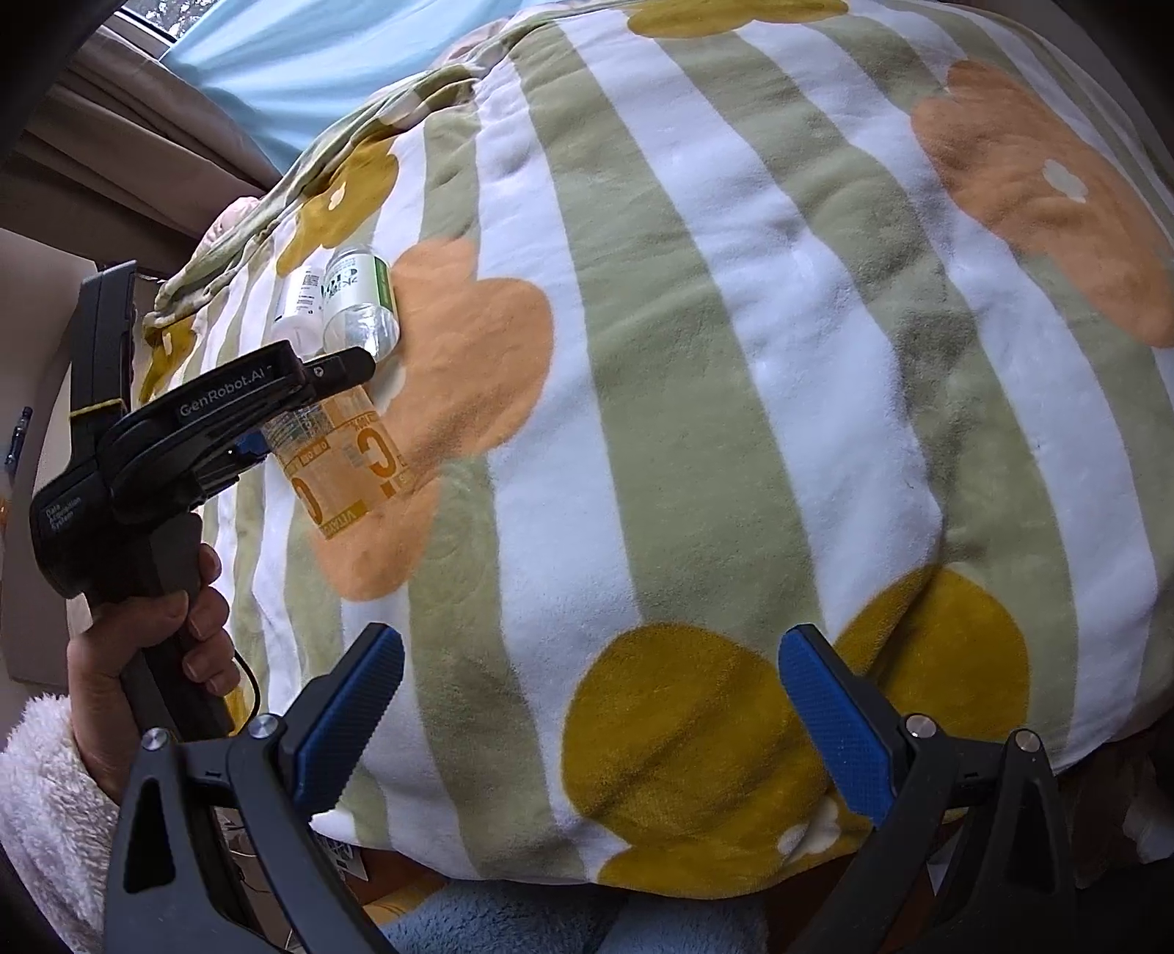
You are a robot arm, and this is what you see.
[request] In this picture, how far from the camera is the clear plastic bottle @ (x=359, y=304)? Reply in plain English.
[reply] The camera is 273 mm from the clear plastic bottle @ (x=359, y=304).
